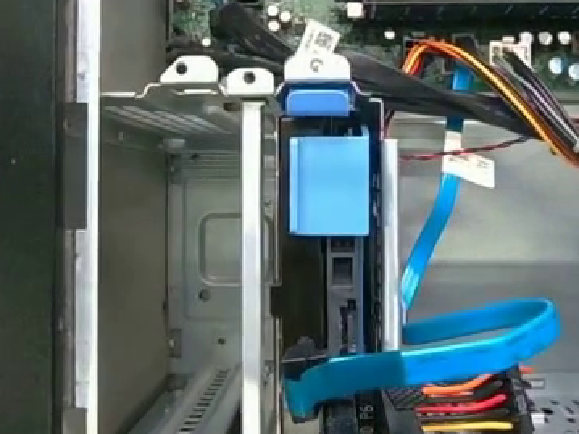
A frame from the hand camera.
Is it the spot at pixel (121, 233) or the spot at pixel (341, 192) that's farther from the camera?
The spot at pixel (121, 233) is farther.

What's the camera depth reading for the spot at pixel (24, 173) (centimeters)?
The camera is 15.8 centimeters from the spot at pixel (24, 173).

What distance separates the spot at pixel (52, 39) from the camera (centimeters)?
The camera is 15.6 centimeters from the spot at pixel (52, 39).

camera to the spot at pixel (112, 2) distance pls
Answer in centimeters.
It's roughly 22.5 centimeters from the lens.

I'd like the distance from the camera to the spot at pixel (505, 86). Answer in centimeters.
25.0 centimeters from the camera.

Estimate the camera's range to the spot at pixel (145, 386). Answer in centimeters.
Around 27.8 centimeters.

